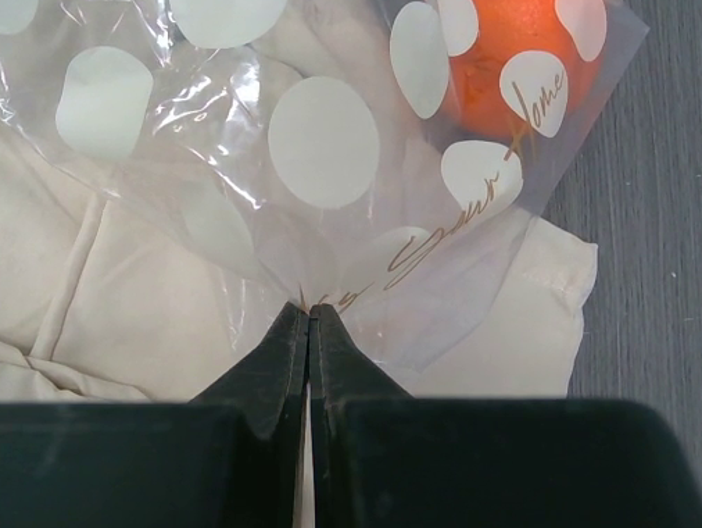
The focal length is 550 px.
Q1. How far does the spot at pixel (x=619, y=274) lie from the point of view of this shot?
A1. Approximately 27 centimetres

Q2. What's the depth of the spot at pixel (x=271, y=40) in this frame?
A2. Approximately 11 centimetres

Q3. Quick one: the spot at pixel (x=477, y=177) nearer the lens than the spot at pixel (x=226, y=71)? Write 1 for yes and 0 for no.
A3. 0

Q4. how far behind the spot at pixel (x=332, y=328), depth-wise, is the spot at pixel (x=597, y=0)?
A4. Approximately 8 centimetres

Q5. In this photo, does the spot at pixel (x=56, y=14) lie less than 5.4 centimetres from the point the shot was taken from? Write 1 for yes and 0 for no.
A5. 0

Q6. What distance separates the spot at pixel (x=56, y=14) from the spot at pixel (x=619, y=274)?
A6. Approximately 26 centimetres

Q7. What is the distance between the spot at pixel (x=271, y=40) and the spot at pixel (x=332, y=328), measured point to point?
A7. Approximately 6 centimetres

